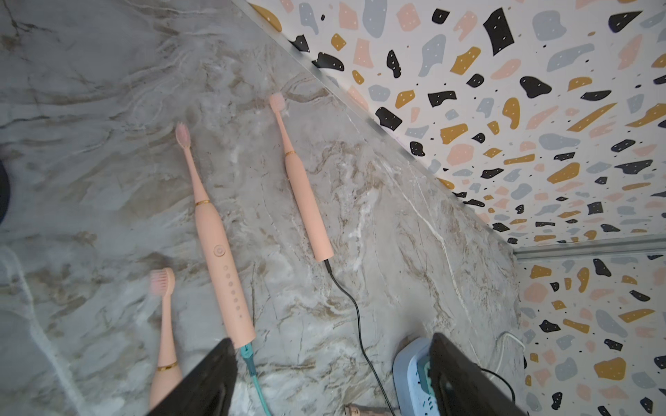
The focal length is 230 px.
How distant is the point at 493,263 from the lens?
0.62 meters

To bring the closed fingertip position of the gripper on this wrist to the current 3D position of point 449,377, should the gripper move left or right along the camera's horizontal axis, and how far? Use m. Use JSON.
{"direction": "right", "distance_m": 0.040}

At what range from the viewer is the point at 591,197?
0.51 meters

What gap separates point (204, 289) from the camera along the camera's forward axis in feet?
0.76

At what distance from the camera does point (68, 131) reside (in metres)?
0.20

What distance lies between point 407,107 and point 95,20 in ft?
1.39

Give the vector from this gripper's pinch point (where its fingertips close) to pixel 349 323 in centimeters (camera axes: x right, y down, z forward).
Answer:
(2.8, 8.8, 22.7)

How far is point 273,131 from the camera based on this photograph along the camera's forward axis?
30.9cm

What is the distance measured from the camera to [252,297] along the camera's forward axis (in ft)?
0.84

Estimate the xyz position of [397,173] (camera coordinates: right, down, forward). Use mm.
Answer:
(132, -78, 451)

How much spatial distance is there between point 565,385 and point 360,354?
670 mm

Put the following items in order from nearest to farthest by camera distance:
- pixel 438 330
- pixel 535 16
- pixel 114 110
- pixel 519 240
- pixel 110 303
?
1. pixel 110 303
2. pixel 114 110
3. pixel 535 16
4. pixel 438 330
5. pixel 519 240

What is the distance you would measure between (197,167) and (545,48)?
0.46 m

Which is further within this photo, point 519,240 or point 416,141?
point 519,240

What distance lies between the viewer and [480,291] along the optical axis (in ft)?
1.82

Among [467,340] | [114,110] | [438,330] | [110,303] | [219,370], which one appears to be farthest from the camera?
[467,340]

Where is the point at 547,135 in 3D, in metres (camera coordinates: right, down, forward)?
(0.390, -0.137, 0.417)

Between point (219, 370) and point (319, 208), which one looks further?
point (319, 208)

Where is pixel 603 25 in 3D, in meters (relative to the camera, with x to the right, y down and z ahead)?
(0.328, -0.214, 0.281)

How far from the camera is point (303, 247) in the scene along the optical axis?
0.30 meters

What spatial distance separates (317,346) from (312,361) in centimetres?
1.7

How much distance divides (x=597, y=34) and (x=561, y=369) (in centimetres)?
73.0

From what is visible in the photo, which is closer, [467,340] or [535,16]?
[535,16]

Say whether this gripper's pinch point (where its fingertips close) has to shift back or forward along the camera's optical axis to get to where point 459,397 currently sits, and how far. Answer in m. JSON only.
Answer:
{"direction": "back", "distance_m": 0.024}

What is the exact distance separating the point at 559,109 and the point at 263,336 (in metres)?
0.54

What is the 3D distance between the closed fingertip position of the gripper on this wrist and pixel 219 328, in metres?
0.18

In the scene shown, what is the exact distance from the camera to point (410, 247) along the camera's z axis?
43.1 cm
